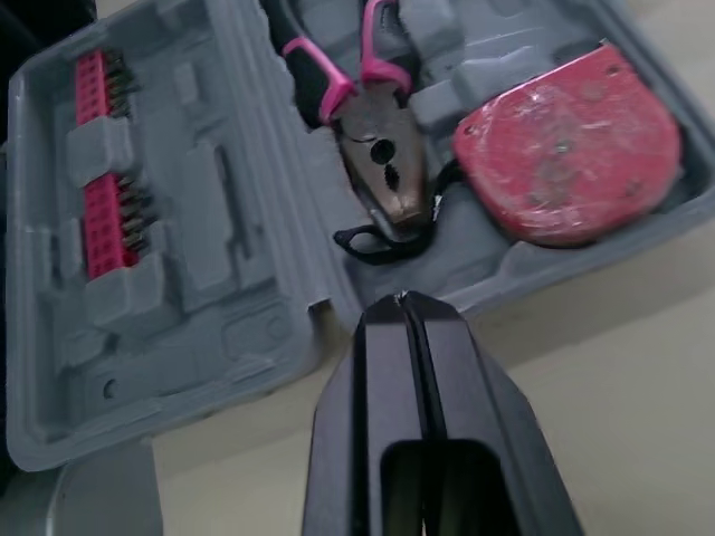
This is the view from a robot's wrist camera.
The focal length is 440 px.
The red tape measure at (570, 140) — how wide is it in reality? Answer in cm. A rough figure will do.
5cm
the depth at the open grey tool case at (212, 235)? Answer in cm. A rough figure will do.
16cm
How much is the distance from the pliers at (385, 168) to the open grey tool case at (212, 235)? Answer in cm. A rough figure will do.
7cm
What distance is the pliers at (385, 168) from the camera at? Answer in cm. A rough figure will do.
15cm
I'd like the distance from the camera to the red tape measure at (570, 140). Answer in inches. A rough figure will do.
5in
